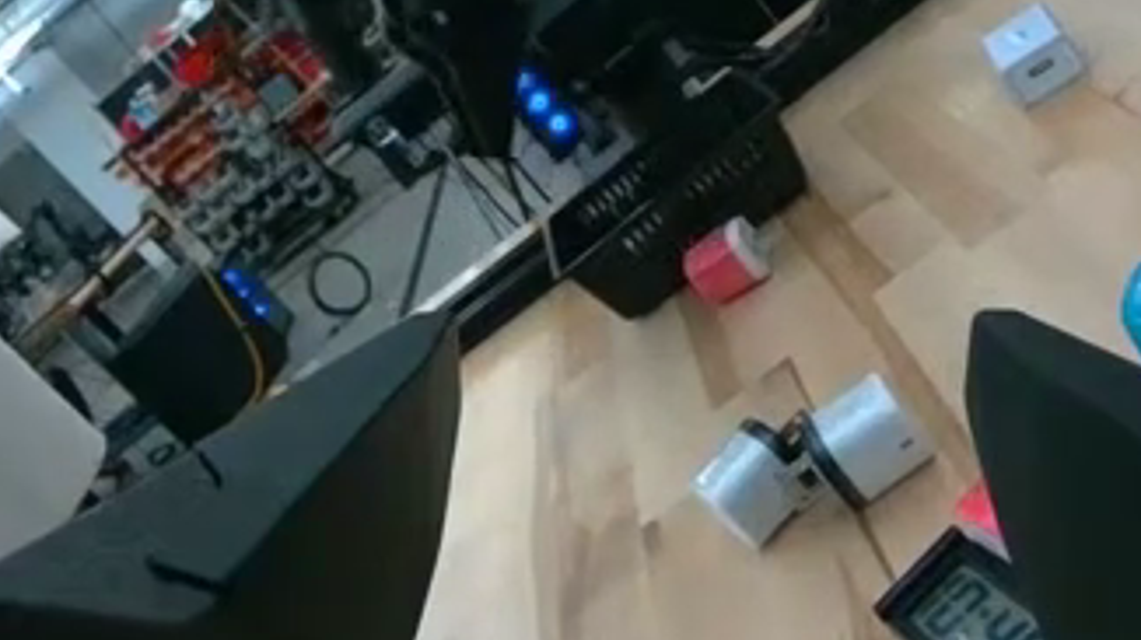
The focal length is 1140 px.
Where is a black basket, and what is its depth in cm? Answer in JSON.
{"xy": [719, 173], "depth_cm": 61.3}
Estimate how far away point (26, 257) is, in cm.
398.8
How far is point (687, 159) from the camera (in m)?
0.645
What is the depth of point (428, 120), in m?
1.185
